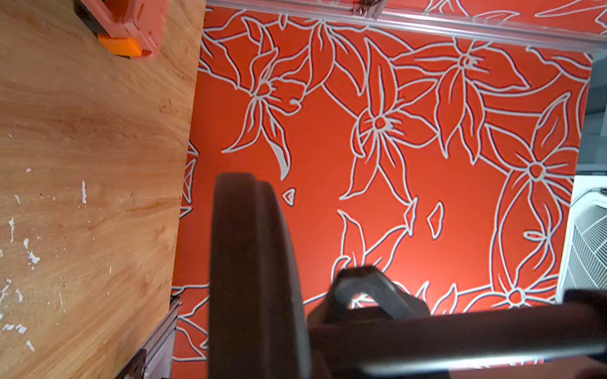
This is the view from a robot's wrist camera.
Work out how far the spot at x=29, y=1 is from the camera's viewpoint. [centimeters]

Seen from the camera, the spot at x=29, y=1 lies at a depth of 25.6 centimeters.

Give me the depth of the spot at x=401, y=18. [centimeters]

The camera sees the spot at x=401, y=18 at a depth of 81.9 centimeters.

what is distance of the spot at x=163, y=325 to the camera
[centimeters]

The camera is separated from the spot at x=163, y=325 by 74.2 centimeters.

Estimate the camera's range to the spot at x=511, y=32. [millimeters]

From the viewpoint of this photo, the spot at x=511, y=32 is 835 millimeters away.

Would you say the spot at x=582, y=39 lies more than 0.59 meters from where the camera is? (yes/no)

yes

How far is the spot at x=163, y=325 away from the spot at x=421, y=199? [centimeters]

From the spot at x=163, y=325 to the spot at x=421, y=199 it is 68.6 centimeters.

